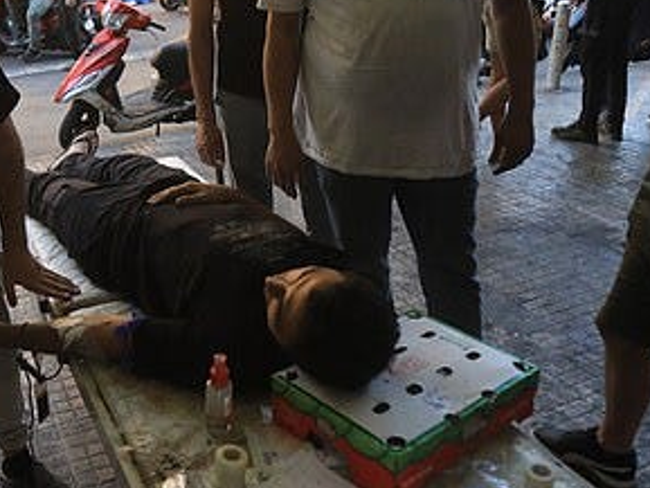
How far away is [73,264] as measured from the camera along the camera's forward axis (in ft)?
7.72

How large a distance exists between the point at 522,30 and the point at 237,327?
1.20 meters

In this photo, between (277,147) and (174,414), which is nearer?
(174,414)

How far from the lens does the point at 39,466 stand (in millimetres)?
2170

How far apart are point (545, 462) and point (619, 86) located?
3.93m

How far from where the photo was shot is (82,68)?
4.98 m

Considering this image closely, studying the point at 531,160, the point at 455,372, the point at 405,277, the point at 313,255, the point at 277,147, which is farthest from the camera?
the point at 531,160

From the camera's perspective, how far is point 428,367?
1.51 metres

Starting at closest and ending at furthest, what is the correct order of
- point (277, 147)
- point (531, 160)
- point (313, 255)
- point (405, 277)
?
point (313, 255) → point (277, 147) → point (405, 277) → point (531, 160)

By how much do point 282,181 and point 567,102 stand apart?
4163 mm

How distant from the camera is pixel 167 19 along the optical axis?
1047 centimetres

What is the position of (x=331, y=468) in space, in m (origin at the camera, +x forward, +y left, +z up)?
(1.39, -0.01, -0.42)

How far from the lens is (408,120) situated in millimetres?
2013

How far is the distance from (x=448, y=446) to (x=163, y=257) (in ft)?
3.29

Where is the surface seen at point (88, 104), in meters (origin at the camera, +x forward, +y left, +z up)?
(4.91, 1.66, 0.98)

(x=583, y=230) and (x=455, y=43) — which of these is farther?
(x=583, y=230)

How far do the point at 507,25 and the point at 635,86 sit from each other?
4825 millimetres

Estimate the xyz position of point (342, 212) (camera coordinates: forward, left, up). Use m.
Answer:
(2.21, -0.05, 0.10)

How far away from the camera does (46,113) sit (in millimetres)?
5919

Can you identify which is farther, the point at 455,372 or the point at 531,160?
the point at 531,160

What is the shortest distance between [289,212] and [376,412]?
2.35m

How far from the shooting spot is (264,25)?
255 cm

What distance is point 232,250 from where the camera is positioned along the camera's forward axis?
6.13 ft
